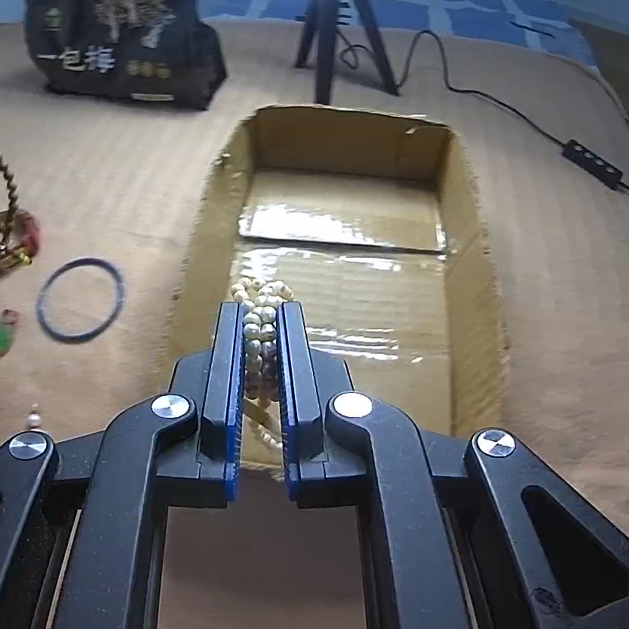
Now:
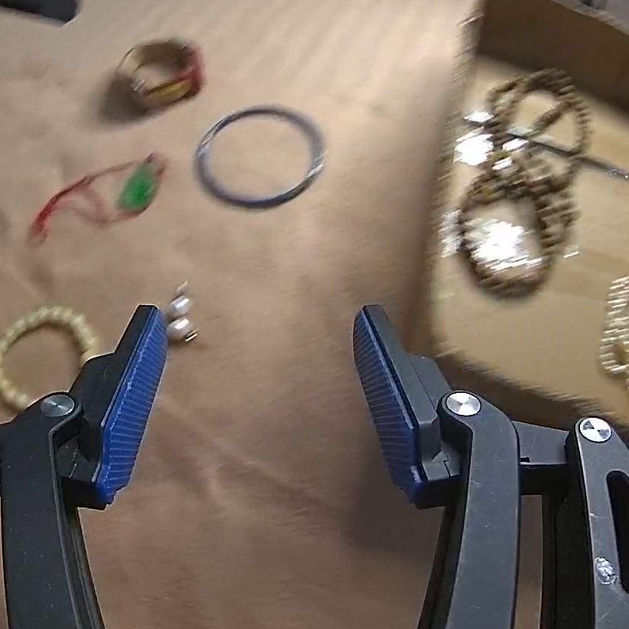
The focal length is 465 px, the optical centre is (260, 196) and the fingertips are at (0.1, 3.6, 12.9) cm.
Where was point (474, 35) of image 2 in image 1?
[236, 163]
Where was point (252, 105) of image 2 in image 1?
[74, 258]
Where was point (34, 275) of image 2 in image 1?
out of view
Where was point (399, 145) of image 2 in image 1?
[182, 273]
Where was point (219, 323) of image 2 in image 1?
[61, 429]
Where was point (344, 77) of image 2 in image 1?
[146, 217]
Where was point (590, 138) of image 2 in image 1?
[369, 223]
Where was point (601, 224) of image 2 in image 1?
[374, 303]
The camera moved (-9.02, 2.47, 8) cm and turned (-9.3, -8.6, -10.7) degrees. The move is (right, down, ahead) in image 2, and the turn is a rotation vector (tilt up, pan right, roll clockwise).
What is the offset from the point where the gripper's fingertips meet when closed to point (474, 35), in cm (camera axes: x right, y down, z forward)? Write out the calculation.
Match in image 1: (236, 163)
Lens distortion: too large to triangulate
Depth ~ 26.8 cm
Right of the camera ~ 14.0 cm
Down from the camera ~ -10.5 cm
Offset = (right, down, depth) - fingertips = (14.0, -10.5, 26.8) - (0.1, 3.6, 12.9) = (13.9, -14.1, 13.9) cm
Between the fingers? no
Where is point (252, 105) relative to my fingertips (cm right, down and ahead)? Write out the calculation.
Match in image 1: (74, 258)
Lens distortion: too large to triangulate
Depth ~ 29.2 cm
Right of the camera = (x - centre x) * depth / focal length = (252 - 260) * 29.2 / 465 = -0.5 cm
Down from the camera = (y - centre y) * depth / focal length = (105 - 196) * 29.2 / 465 = -5.7 cm
Offset = (right, down, depth) - fingertips = (-0.5, -5.7, 29.2) - (0.1, 3.6, 12.9) = (-0.6, -9.3, 16.3) cm
Between the fingers? no
